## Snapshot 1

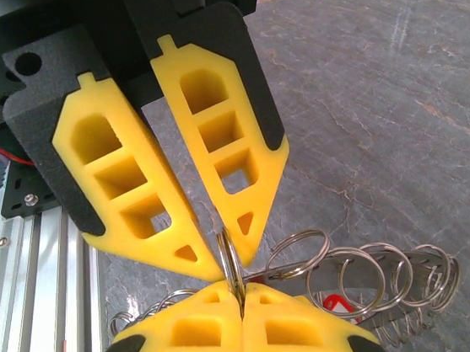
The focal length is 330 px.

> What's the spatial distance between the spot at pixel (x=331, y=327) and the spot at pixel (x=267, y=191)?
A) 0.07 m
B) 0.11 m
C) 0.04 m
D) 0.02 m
C
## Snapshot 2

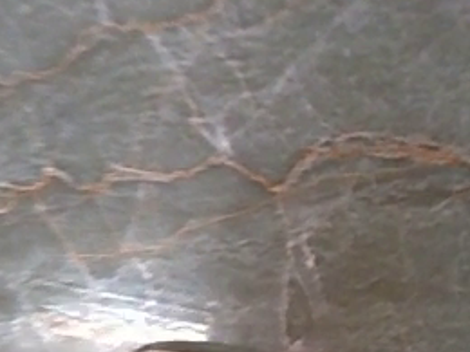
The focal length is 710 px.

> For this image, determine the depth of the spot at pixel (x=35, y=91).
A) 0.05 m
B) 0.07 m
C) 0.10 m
C
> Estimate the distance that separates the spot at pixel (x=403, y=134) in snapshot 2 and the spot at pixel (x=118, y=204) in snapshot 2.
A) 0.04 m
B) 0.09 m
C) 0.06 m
A
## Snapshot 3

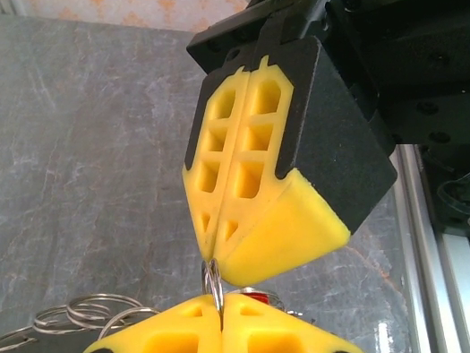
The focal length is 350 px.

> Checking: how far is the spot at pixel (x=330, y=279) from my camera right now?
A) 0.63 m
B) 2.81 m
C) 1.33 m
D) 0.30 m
D
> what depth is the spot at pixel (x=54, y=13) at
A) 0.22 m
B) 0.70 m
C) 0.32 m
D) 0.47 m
B
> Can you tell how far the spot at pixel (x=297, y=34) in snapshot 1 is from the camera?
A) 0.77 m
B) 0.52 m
B
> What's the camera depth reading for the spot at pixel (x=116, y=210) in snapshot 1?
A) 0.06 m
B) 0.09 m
B
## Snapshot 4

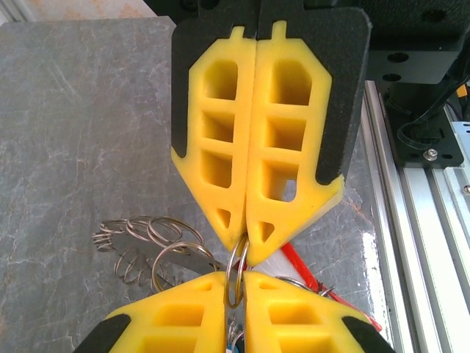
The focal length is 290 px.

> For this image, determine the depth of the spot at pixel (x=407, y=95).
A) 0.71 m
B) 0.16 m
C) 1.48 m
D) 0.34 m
D
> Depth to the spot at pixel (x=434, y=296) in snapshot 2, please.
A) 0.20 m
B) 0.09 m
B
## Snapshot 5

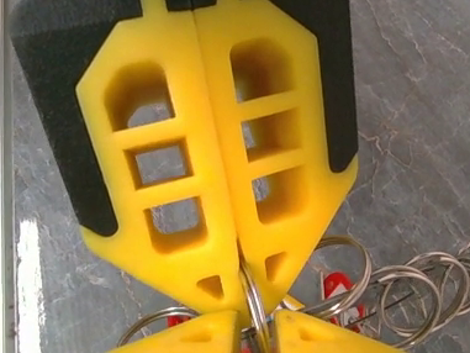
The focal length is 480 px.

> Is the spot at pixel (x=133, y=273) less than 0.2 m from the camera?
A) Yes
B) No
A
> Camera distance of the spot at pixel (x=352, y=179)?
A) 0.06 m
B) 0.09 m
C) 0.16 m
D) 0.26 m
B
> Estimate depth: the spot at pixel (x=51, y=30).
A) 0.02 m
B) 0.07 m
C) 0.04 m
B
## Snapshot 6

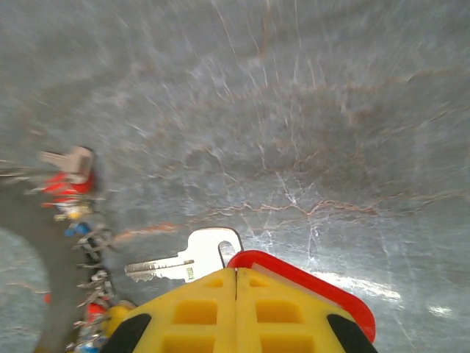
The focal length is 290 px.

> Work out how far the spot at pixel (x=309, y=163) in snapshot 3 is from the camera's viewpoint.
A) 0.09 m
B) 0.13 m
A
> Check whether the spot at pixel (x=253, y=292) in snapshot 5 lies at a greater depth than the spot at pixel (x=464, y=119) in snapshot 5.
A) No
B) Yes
A
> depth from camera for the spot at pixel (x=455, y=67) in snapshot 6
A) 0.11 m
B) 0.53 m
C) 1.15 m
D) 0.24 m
A
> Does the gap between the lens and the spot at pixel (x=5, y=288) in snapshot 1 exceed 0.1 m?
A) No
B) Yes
B
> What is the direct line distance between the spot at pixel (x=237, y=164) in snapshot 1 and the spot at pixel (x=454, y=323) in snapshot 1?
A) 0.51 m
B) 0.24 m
B
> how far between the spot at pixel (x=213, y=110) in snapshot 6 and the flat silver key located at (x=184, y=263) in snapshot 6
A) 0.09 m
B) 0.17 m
A
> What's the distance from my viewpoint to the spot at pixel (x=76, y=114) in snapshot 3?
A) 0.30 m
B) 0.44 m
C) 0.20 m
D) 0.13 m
B
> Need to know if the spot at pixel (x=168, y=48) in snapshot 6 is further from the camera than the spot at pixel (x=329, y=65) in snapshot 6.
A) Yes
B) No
A
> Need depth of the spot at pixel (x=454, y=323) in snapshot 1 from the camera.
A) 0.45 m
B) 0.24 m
B
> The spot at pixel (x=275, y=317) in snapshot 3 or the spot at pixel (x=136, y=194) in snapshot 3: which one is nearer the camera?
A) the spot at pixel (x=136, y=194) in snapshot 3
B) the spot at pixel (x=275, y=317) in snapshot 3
B
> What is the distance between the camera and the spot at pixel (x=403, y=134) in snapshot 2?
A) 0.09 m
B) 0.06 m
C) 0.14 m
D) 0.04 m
A
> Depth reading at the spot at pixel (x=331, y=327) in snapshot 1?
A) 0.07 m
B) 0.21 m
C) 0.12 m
A
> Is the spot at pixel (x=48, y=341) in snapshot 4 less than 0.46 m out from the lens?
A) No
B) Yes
B
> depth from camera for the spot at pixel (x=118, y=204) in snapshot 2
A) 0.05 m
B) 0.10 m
B
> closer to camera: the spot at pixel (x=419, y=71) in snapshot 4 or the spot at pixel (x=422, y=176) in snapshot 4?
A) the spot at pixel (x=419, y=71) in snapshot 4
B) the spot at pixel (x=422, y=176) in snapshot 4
A
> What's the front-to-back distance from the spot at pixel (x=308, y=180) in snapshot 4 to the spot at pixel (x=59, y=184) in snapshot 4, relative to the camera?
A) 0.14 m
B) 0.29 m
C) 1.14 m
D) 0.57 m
B
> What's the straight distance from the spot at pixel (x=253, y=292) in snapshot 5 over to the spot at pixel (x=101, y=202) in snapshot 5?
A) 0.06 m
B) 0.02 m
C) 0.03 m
C
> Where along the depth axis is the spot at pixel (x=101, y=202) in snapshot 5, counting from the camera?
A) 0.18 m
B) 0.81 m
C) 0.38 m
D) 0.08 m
D
